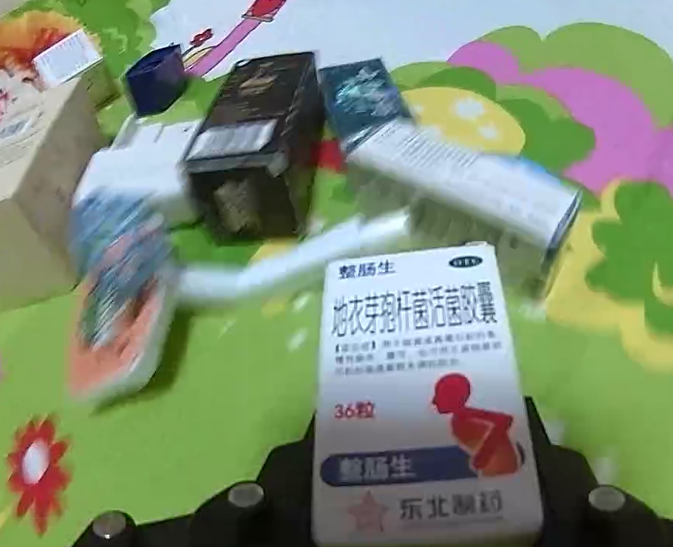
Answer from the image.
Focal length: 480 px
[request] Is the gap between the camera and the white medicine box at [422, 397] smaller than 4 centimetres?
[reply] no
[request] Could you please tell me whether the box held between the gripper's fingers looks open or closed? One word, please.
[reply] Closed
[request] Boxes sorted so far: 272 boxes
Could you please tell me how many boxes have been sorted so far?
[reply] 272 boxes
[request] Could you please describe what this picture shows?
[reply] A black gripper holds a white medicine box with Chinese text above a colourful floral surface, where several other boxes and a brush-like object with a white handle are lying.
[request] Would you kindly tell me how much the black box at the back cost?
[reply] The photo can't show its price.
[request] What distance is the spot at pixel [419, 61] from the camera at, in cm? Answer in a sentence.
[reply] That's 24 centimetres.
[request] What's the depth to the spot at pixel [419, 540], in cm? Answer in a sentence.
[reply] That's 7 centimetres.
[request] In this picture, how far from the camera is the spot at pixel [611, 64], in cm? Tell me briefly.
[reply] Somewhere near 19 centimetres.
